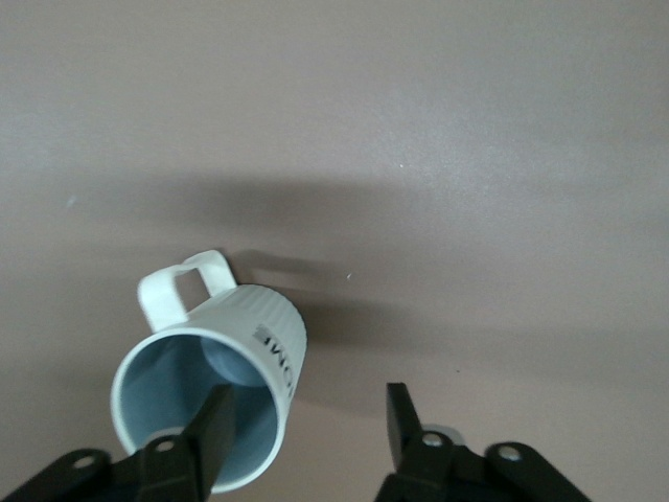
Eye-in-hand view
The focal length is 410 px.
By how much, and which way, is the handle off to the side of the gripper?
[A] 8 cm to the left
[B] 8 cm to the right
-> [A]
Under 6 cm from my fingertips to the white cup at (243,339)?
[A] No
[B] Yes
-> [B]
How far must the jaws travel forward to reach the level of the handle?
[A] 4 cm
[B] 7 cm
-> [A]
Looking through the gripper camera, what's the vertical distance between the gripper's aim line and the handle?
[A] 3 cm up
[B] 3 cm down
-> [A]
